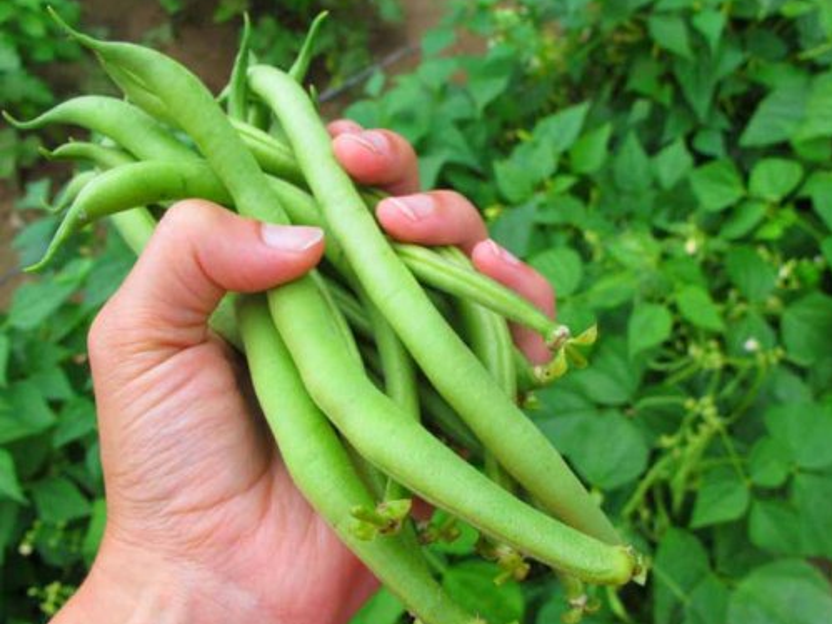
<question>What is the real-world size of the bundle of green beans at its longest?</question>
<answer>7.9 inches</answer>
